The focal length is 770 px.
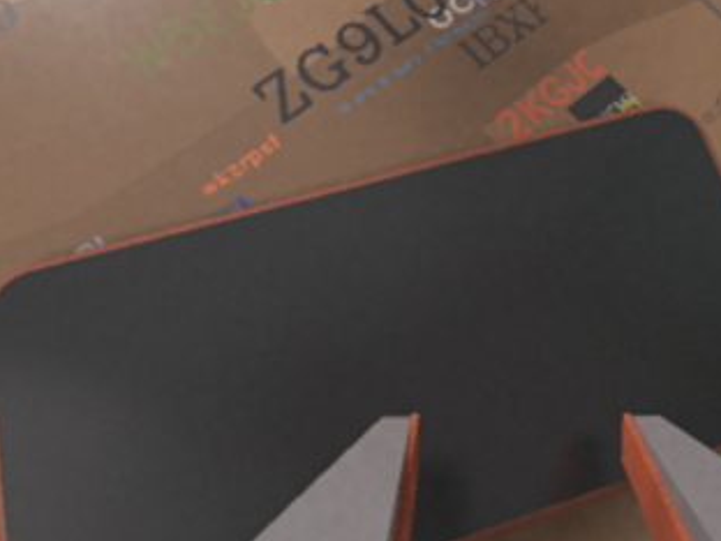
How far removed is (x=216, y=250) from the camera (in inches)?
6.45

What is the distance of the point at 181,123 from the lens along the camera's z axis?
0.181 metres

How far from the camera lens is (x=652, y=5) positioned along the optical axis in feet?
0.603

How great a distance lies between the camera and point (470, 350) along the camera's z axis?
155mm

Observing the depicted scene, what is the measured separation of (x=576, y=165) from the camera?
0.540 feet

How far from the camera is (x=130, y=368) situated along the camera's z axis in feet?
0.520

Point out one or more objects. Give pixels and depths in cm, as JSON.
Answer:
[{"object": "phone", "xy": [347, 329], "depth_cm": 15.8}]

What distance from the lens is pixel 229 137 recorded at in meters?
0.180

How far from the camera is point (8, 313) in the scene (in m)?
0.163
